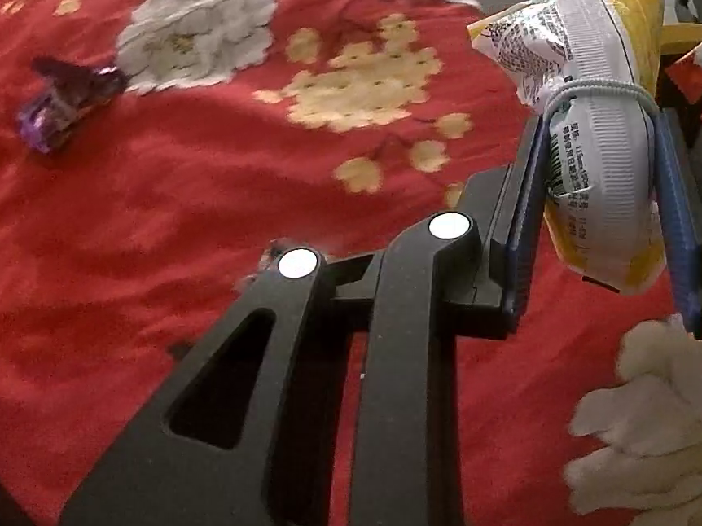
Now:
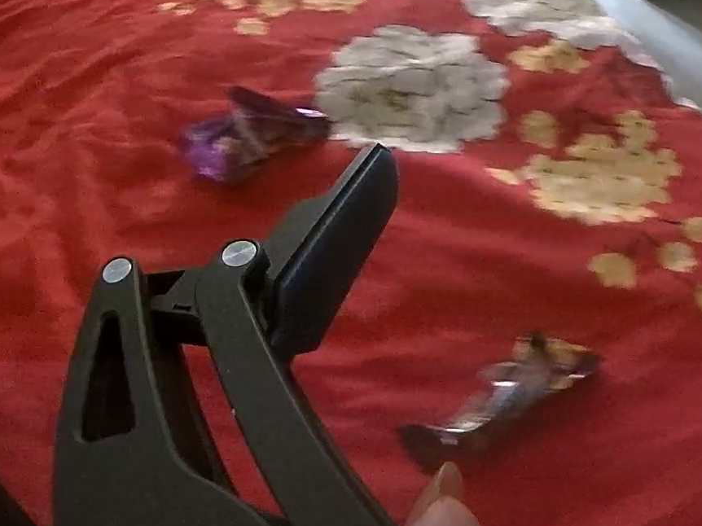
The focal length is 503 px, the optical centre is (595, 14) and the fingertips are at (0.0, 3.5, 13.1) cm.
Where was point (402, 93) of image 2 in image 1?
[186, 35]
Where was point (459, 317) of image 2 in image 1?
[226, 237]
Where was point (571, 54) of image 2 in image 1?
out of view
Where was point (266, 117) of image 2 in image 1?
[69, 82]
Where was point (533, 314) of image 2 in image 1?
[290, 227]
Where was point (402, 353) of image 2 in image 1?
[181, 279]
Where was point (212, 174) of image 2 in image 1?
[37, 147]
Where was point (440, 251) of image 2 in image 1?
[207, 177]
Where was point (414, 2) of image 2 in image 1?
out of view
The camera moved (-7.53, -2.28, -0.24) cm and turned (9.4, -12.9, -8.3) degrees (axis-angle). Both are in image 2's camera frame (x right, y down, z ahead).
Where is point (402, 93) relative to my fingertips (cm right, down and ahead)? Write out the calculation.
In image 1: (186, 35)
Lens distortion: too large to triangulate
Depth: about 26.6 cm
Right of the camera: about -10.8 cm
Down from the camera: about 4.4 cm
Offset = (right, down, depth) - fingertips = (-10.8, 4.4, 26.6) - (0.0, 3.5, 13.1) = (-10.8, 0.9, 13.5) cm
Between the fingers? no
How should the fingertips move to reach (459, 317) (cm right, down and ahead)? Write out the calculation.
In image 1: (226, 237)
Lens distortion: too large to triangulate
Depth: about 16.3 cm
Right of the camera: about -5.2 cm
Down from the camera: about 11.7 cm
Offset = (right, down, depth) - fingertips = (-5.2, 11.7, 16.3) - (0.0, 3.5, 13.1) = (-5.2, 8.2, 3.2) cm
Between the fingers? no
